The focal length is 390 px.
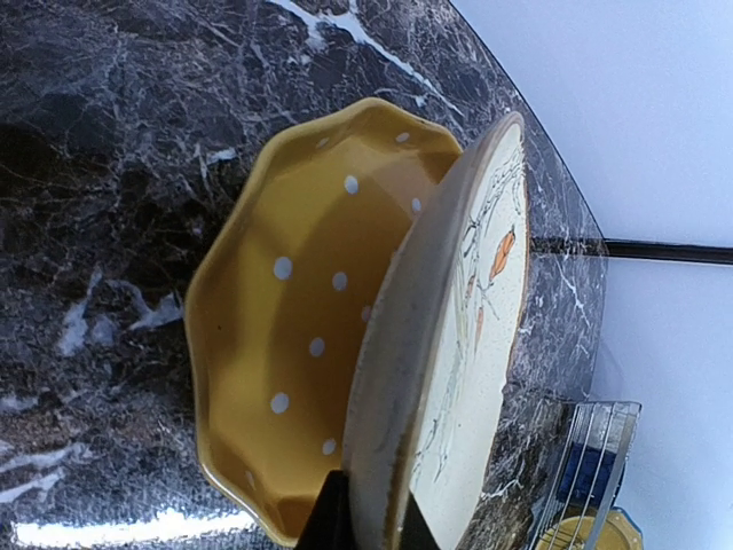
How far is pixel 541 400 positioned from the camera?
40.1 cm

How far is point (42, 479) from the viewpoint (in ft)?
0.271

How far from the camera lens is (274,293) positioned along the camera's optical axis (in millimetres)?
131

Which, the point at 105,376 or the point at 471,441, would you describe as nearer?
the point at 105,376

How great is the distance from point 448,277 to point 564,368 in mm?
489

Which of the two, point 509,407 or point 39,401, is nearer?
point 39,401

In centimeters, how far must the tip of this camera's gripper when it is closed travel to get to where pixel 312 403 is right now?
5.8

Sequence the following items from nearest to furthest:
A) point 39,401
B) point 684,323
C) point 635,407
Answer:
1. point 39,401
2. point 635,407
3. point 684,323

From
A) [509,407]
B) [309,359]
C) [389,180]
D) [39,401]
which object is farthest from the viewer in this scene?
[509,407]

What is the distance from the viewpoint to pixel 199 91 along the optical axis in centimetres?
11.5

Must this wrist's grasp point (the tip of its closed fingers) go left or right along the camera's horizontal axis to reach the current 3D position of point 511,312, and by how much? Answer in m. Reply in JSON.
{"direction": "right", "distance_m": 0.087}

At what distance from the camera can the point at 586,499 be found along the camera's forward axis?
0.402 meters

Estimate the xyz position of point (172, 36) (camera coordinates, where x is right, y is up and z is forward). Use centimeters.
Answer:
(-6.1, 8.0, 10.4)

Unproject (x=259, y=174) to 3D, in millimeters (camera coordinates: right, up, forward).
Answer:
(-28, 29, 107)

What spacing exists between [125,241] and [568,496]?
22.01 inches

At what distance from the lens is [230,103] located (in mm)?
123

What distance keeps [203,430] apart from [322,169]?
0.098 m

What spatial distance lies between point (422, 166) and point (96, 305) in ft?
0.490

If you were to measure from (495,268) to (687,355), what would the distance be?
741 mm

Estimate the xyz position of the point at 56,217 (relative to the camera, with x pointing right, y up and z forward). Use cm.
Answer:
(-8.4, 1.7, 8.7)

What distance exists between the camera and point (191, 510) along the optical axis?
0.396 feet

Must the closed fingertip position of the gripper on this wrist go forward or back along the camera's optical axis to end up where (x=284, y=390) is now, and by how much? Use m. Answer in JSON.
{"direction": "forward", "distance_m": 0.045}

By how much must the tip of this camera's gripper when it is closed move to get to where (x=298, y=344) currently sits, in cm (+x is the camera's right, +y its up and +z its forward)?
(-2.4, 2.9, 4.8)

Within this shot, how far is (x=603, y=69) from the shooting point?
10.70 inches

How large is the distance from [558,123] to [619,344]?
553mm

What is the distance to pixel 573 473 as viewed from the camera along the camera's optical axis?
16.59 inches

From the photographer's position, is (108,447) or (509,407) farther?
(509,407)
